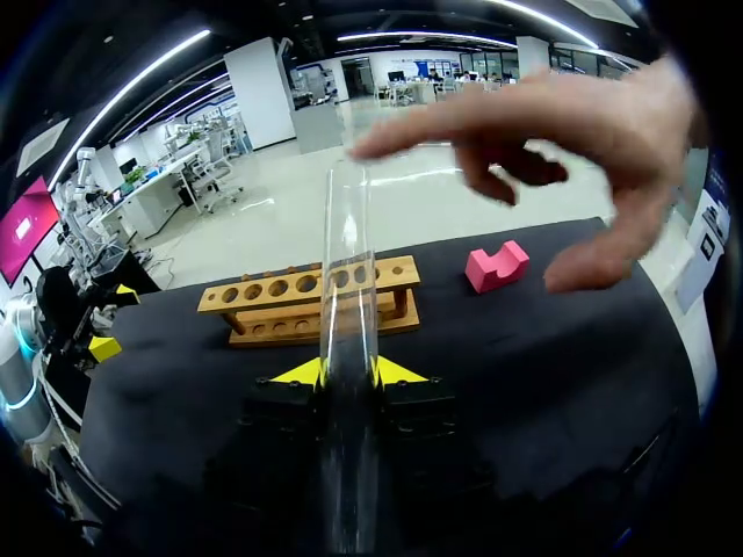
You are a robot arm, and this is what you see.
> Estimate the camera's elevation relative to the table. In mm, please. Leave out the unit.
247
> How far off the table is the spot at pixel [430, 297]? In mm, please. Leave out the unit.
0
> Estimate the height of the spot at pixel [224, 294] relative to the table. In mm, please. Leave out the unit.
82
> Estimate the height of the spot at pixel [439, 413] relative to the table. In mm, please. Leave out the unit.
162
